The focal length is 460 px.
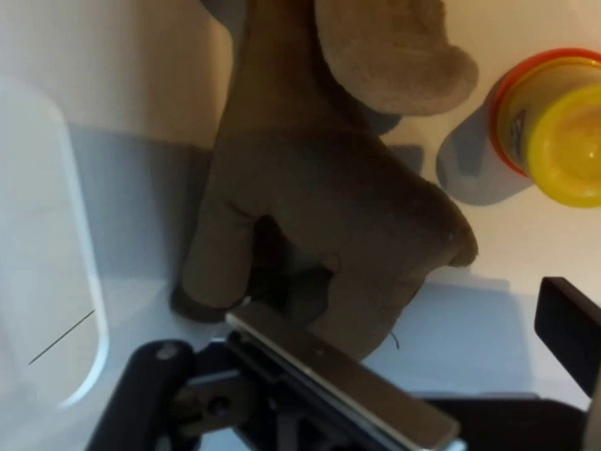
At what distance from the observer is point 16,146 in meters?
0.130

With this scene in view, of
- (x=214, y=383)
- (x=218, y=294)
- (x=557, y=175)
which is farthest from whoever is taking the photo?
(x=218, y=294)

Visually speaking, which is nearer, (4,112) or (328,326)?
(4,112)

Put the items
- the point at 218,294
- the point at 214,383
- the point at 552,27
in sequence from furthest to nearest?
the point at 218,294 > the point at 552,27 > the point at 214,383

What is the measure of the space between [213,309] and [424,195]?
10.7 cm

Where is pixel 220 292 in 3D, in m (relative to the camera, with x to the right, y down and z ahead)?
(-0.035, 0.029, 0.203)

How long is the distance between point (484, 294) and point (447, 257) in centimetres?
5.9

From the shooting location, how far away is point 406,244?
172mm

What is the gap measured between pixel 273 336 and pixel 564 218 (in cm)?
14.7

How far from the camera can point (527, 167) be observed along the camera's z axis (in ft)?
0.456

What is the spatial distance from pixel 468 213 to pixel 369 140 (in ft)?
0.219

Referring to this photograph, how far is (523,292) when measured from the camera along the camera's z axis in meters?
0.211

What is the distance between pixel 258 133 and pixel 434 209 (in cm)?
7.0

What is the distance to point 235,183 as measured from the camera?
0.579 feet

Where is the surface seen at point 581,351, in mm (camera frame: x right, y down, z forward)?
(83, 37, 130)

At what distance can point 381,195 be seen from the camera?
16.7 cm

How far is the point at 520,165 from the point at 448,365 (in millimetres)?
127

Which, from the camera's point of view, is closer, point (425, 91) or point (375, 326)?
point (425, 91)

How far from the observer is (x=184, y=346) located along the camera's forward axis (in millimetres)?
109

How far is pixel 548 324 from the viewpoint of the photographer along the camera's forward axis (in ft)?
0.489

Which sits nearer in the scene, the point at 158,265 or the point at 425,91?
the point at 425,91

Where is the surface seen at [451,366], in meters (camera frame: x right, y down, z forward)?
(0.079, 0.075, 0.237)

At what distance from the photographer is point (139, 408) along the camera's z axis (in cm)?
8.8
